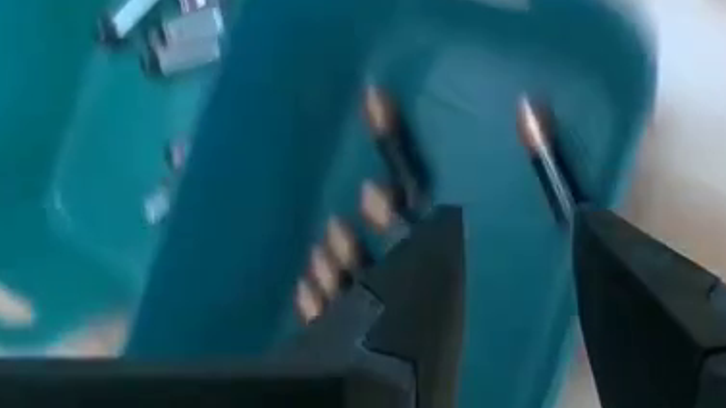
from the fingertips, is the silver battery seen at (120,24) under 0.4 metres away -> yes
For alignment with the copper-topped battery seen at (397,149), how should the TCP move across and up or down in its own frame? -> left 0.035 metres; down 0.046 metres
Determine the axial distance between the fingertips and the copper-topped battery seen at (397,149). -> 0.152 metres
